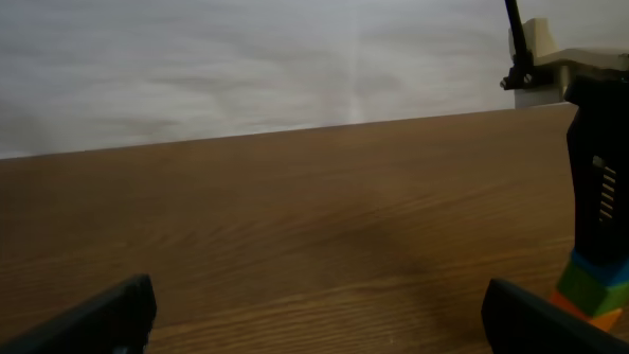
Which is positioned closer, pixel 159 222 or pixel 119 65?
pixel 159 222

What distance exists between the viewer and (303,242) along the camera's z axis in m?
0.385

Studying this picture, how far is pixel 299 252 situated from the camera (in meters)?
0.371

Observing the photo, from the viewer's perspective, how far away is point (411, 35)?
62.2cm

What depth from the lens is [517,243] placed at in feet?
1.263

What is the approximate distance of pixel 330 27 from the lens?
0.582 meters

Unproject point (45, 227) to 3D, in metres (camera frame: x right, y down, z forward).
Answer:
(-0.319, 0.060, 0.404)

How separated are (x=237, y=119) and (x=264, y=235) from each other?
298 mm

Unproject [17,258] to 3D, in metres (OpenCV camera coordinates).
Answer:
(-0.314, 0.086, 0.361)

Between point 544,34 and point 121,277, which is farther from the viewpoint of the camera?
point 121,277

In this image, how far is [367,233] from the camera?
0.398m

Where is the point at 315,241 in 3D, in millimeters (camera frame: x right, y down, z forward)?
(1, 72, 387)

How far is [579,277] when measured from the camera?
0.718 ft

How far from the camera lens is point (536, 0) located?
2.108 ft

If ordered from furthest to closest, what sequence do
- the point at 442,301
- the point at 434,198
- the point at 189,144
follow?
the point at 189,144, the point at 434,198, the point at 442,301

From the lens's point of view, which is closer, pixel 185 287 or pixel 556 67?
pixel 556 67

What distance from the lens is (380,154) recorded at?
572mm

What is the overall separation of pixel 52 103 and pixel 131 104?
0.113m

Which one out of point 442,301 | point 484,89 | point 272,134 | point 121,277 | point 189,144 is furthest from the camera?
point 484,89

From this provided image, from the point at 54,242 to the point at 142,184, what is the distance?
0.130m

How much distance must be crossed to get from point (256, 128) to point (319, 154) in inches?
5.75

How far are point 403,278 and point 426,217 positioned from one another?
110 millimetres

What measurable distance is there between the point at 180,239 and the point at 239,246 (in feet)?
0.231
